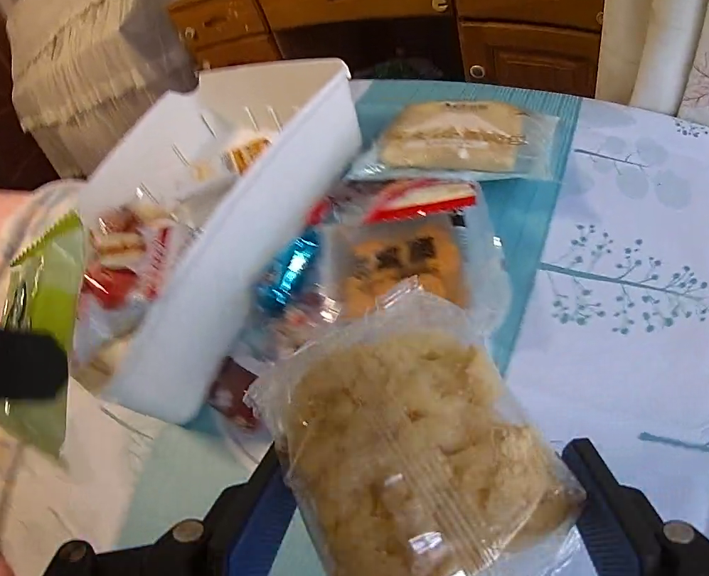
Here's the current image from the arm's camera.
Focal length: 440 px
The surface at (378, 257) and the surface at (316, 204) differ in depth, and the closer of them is the surface at (378, 257).
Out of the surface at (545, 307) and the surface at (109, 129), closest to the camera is the surface at (545, 307).
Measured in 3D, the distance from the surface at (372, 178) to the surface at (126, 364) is 22 centimeters.
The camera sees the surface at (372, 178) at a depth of 32 centimeters.
